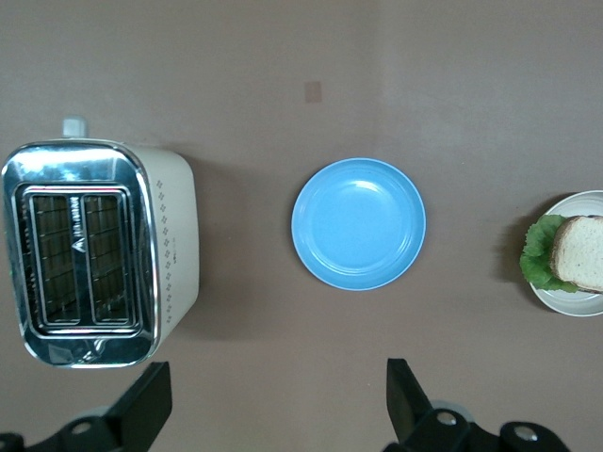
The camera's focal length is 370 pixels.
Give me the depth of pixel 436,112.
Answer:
21.2 inches
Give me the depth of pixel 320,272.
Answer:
21.8 inches
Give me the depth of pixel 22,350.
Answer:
23.0 inches
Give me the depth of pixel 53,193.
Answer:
14.3 inches
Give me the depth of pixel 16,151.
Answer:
14.2 inches
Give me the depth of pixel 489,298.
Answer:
23.0 inches
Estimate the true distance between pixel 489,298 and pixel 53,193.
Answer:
24.1 inches
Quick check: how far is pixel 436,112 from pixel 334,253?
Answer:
10.2 inches
